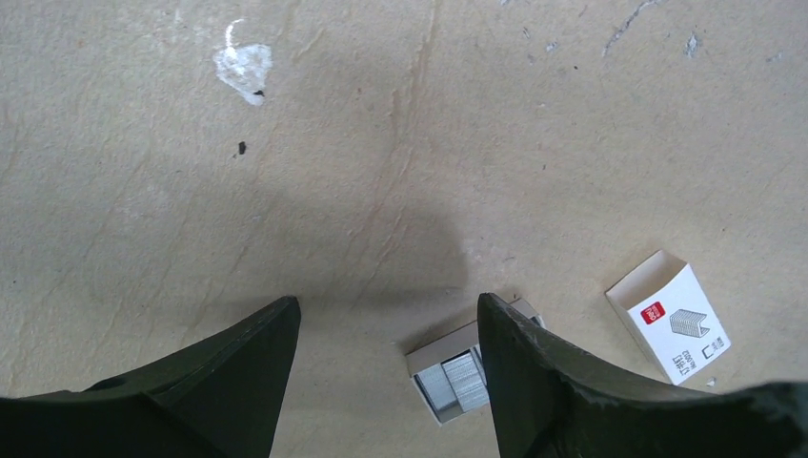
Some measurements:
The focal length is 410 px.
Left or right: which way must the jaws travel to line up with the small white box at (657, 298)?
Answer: right
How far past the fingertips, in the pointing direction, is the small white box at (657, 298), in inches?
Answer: 0.3 inches
